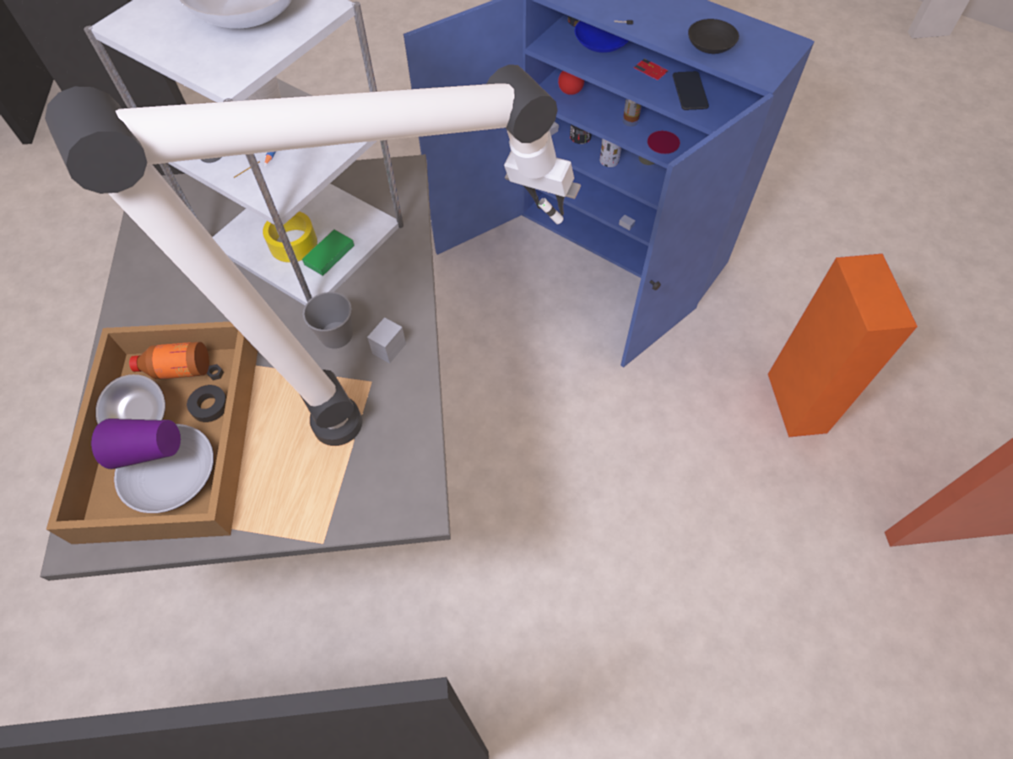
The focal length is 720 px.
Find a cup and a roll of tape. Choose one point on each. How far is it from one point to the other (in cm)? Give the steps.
Cup: pixel (329, 317), depth ≈ 137.8 cm
Roll of tape: pixel (202, 396), depth ≈ 129.5 cm
Gap across the image ≈ 25.8 cm
Depth gap = 137.8 - 129.5 = 8.3 cm
Distance = sqrt(gap across the image^2 + depth gap^2) = sqrt(25.8^2 + 8.3^2) = 27.1 cm
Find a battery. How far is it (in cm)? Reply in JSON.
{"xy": [550, 211], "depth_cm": 114.7}
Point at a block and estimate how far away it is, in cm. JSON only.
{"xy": [387, 340], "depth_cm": 130.5}
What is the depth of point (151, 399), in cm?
125.4
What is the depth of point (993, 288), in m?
2.513
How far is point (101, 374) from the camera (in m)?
1.270
